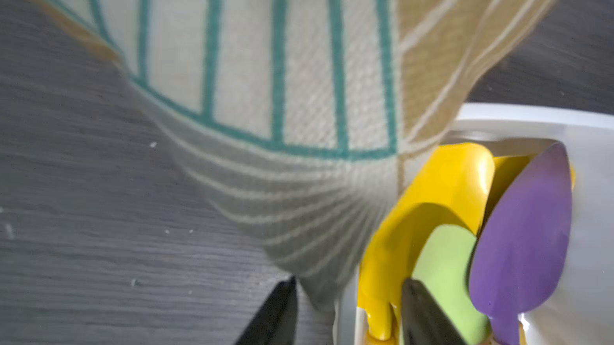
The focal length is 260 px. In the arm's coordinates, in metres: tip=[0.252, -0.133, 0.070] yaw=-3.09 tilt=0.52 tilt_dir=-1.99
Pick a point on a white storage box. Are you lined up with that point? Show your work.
White storage box: pixel (597, 331)
Where the gripper would land: (342, 298)
Offset right in the picture ~ 0.157 m
Offset up in the picture ~ -0.048 m
Picture right, in the arm's axes = (cos(yaw), sin(yaw)) = (cos(-3.09), sin(-3.09)) = (-0.999, -0.052)
Picture up, in the arm's axes = (-sin(yaw), cos(yaw)) = (0.052, -0.999)
Move = offset right * picture right + offset up * picture up = 0.157 * (-0.999, -0.052) + (-0.048) * (0.052, -0.999) = (-0.159, 0.040) m
Target = tip + move = (0.252, -0.133) + (-0.159, 0.040) = (0.093, -0.093) m
Length of the move = sqrt((-0.159)**2 + 0.040**2) = 0.164 m
Lined up (within 0.02 m)? 0.164 >= 0.02, so no
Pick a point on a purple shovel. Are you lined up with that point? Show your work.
Purple shovel: pixel (521, 249)
Where the gripper would land: (342, 298)
Offset right in the picture ~ 0.110 m
Offset up in the picture ~ -0.002 m
Picture right, in the arm's axes = (cos(yaw), sin(yaw)) = (cos(-3.09), sin(-3.09)) = (-0.999, -0.052)
Picture up, in the arm's axes = (-sin(yaw), cos(yaw)) = (0.052, -0.999)
Move = offset right * picture right + offset up * picture up = 0.110 * (-0.999, -0.052) + (-0.002) * (0.052, -0.999) = (-0.110, -0.004) m
Target = tip + move = (0.252, -0.133) + (-0.110, -0.004) = (0.142, -0.137) m
Length of the move = sqrt((-0.110)**2 + (-0.004)**2) = 0.110 m
Lined up (within 0.02 m)? 0.110 >= 0.02, so no
